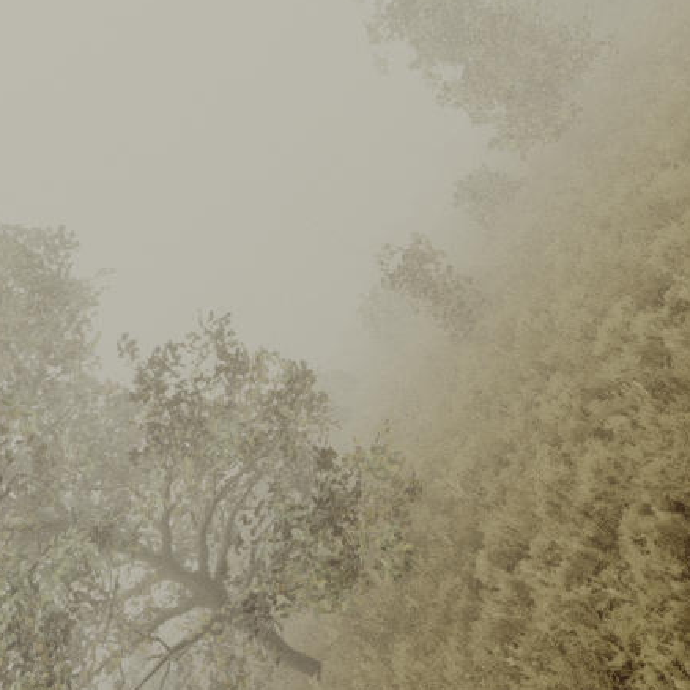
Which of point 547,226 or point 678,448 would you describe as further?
point 547,226

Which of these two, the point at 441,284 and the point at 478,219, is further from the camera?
the point at 478,219

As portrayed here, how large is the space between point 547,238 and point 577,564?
804 cm

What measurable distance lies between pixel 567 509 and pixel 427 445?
532 cm

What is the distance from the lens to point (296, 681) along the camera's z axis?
11162 mm

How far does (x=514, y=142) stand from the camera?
42.1 feet

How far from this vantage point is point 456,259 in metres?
20.5

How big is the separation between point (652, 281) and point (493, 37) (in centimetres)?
865

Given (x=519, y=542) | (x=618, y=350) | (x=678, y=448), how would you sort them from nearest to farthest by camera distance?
(x=678, y=448), (x=519, y=542), (x=618, y=350)

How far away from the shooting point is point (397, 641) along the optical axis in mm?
7677

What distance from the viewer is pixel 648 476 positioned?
180 inches

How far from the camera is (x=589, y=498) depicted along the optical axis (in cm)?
500

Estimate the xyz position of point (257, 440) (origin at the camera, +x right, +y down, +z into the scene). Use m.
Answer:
(-1.46, 1.59, 8.69)

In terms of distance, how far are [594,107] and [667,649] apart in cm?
1264

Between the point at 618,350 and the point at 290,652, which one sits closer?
the point at 618,350

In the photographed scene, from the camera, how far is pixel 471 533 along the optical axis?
7.41 meters

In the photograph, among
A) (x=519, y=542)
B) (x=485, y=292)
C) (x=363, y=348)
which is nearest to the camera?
(x=519, y=542)

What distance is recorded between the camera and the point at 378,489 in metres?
8.42

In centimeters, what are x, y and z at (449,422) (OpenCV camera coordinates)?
(220, 159, 1053)

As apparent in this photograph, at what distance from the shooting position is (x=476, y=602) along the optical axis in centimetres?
667

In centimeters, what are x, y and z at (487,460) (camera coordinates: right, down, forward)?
(226, 180, 799)

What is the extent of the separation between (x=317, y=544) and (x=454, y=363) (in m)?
5.52
